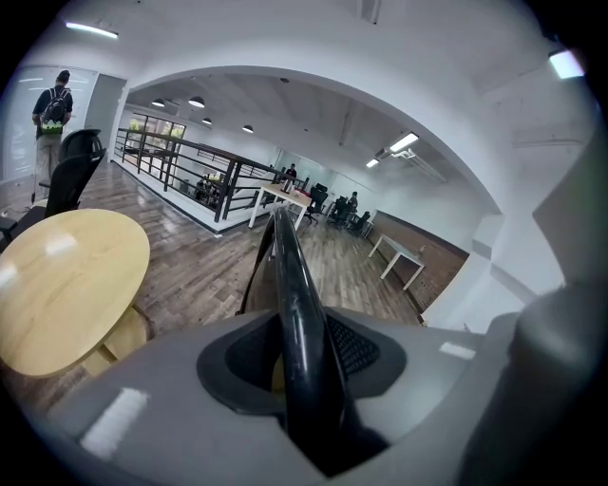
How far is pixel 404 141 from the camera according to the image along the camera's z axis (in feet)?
7.494

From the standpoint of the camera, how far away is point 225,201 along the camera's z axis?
5.934ft

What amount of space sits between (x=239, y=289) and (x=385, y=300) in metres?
2.207

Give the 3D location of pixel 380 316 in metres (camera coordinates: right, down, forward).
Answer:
(1.101, 1.033, 1.643)

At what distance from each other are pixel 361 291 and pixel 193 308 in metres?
2.100

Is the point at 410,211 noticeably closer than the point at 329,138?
Yes

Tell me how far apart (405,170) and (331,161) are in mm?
2795

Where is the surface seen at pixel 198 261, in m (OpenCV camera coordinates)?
(-0.980, 0.207, 1.218)

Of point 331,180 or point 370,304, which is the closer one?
point 370,304

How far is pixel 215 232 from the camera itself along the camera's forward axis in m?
1.696

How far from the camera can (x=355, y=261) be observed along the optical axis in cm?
303.0

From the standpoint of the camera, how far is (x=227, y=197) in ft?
5.828

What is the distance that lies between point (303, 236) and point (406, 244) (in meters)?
2.843

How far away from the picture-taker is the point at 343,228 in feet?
17.623

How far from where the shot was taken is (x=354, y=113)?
2945 mm

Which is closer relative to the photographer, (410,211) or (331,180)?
(410,211)

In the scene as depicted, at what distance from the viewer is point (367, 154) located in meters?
4.700
